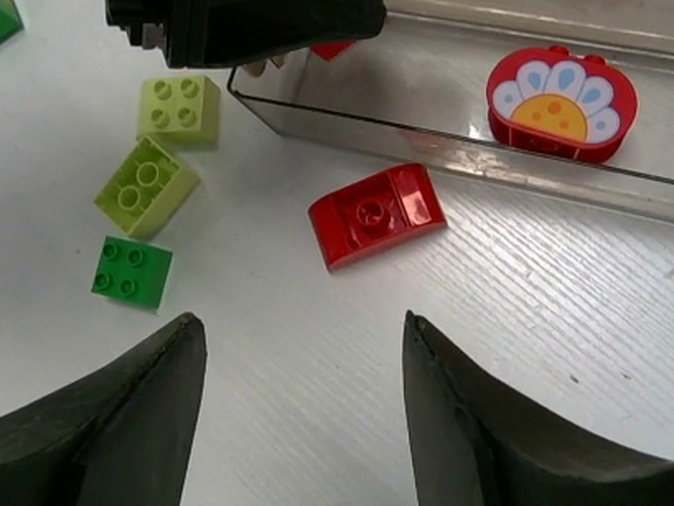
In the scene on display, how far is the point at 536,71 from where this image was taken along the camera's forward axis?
28.4 centimetres

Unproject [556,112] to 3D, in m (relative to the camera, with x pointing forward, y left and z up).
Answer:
(0.279, -0.094, 0.060)

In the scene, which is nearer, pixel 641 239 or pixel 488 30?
pixel 641 239

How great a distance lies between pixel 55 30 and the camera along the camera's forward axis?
402 mm

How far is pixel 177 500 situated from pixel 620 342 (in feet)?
0.75

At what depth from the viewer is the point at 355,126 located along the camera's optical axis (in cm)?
28.7

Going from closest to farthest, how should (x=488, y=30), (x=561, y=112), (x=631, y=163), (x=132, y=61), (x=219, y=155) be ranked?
(x=561, y=112) → (x=631, y=163) → (x=488, y=30) → (x=219, y=155) → (x=132, y=61)

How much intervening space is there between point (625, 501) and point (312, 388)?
0.28 metres

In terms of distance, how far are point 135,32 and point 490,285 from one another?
7.60 inches

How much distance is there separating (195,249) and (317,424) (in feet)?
0.38

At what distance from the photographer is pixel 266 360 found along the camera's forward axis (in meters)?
0.33

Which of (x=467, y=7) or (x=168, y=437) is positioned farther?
(x=467, y=7)

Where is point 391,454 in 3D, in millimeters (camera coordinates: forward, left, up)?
(306, -26, -96)

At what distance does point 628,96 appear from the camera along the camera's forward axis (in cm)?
27.3

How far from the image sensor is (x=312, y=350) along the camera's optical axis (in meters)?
0.33

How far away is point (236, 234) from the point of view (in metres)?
0.35

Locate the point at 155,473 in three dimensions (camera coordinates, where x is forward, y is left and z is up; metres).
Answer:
(0.109, 0.031, -0.038)

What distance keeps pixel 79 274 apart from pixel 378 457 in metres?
0.20

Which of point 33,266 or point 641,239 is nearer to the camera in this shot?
point 641,239

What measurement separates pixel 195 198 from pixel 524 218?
0.17 m

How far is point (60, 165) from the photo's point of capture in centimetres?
38.4

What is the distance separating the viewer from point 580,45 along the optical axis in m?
0.31

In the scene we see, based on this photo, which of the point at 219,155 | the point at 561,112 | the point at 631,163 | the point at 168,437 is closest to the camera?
the point at 168,437
